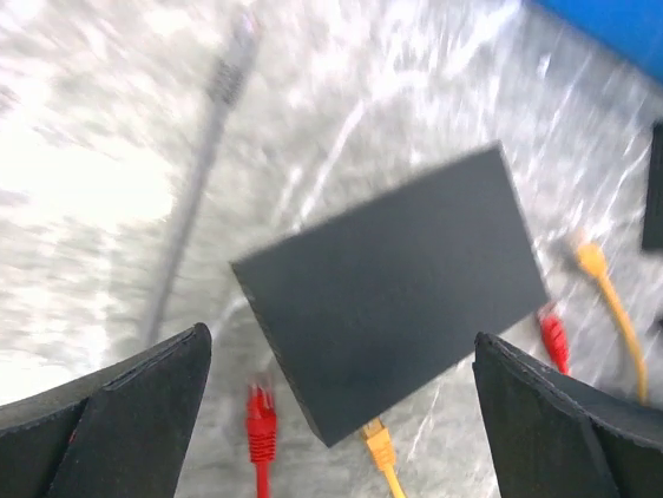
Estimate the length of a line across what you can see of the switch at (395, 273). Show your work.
True size ≈ 9.8 cm
Opposite edges: (363, 203), (442, 372)
Size in the image = √((442 − 363)² + (372 − 203)²) = 187 px
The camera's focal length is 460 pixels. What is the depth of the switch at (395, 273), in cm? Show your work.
Distance from the camera = focal length × true size / size in the image = 460 × 9.8 / 187 = 24.1 cm
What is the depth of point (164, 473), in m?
0.117
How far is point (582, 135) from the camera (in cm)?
31.9
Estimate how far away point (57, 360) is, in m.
0.195
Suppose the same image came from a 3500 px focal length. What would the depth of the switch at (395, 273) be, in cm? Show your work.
Distance from the camera = focal length × true size / size in the image = 3500 × 9.8 / 187 = 183.4 cm
